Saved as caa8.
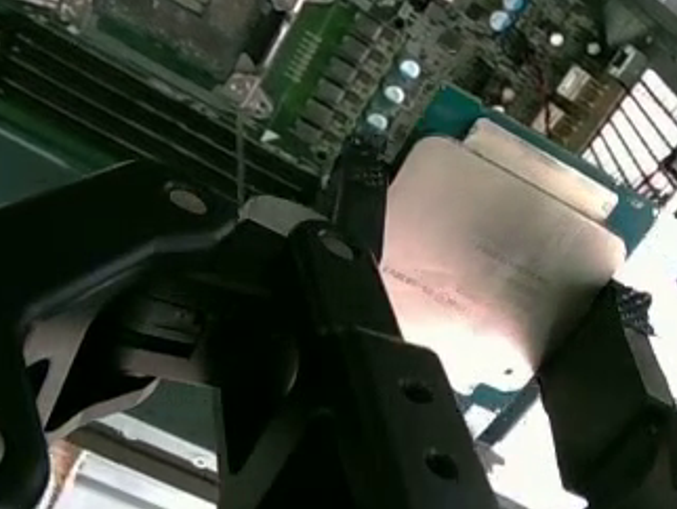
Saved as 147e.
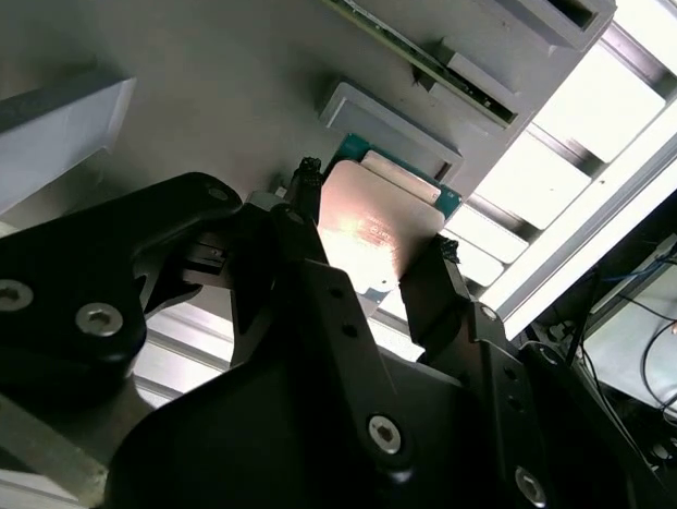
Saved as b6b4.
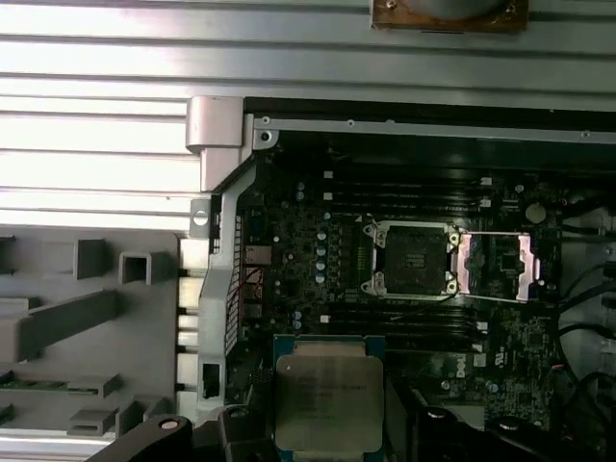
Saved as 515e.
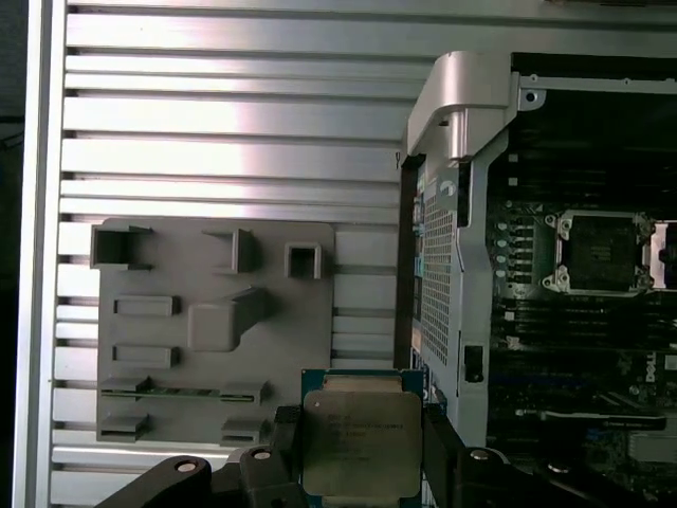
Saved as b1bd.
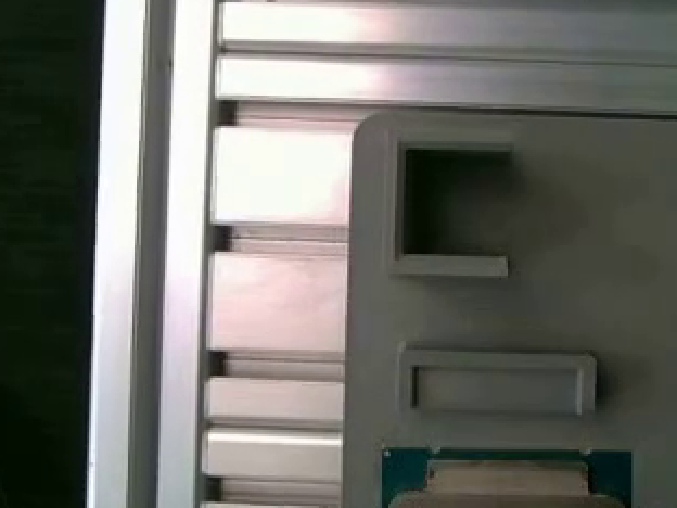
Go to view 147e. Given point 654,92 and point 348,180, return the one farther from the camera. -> point 654,92
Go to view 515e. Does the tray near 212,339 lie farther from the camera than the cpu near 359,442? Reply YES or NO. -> YES
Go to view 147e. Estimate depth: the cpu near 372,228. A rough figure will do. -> about 14 centimeters
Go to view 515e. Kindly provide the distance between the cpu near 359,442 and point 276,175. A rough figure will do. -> about 29 centimeters
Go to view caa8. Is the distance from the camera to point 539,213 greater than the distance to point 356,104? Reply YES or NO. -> NO
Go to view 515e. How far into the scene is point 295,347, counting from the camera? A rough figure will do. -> about 39 centimeters
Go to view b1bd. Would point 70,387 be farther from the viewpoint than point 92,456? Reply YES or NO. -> YES
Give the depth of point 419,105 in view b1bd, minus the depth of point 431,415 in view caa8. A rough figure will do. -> 19 centimeters
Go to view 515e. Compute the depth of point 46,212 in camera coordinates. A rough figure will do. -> about 40 centimeters
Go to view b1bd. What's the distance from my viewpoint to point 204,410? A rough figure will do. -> about 29 centimeters
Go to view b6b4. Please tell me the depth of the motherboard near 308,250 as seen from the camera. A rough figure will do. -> about 37 centimeters
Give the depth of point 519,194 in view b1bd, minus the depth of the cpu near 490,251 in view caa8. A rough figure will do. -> 11 centimeters
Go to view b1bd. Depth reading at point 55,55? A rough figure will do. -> about 118 centimeters
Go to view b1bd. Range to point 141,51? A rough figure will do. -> about 28 centimeters
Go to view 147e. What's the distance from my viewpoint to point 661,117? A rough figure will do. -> about 18 centimeters
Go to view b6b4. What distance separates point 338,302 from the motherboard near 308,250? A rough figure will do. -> about 6 centimeters
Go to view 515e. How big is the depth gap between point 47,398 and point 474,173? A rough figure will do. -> about 16 centimeters
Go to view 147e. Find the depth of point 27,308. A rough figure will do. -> about 6 centimeters
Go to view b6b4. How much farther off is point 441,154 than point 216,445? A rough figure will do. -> about 19 centimeters
